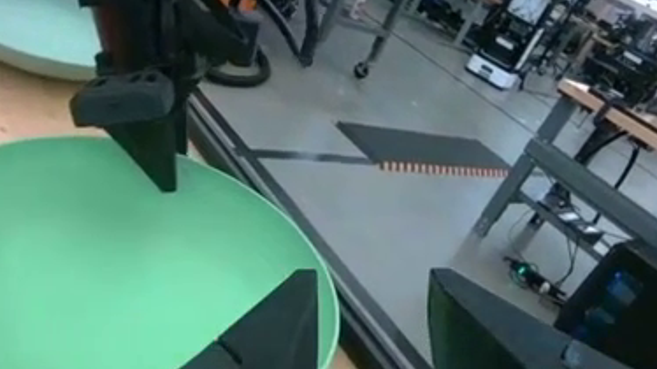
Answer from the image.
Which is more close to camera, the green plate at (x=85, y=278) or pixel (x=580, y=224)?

The green plate at (x=85, y=278), it seems.

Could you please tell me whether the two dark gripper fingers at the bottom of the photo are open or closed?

Open, with a gap between

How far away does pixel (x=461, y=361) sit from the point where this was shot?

Approximately 0.09 m.

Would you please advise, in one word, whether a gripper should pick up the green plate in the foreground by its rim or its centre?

Rim

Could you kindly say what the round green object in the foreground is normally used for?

Serving or holding food

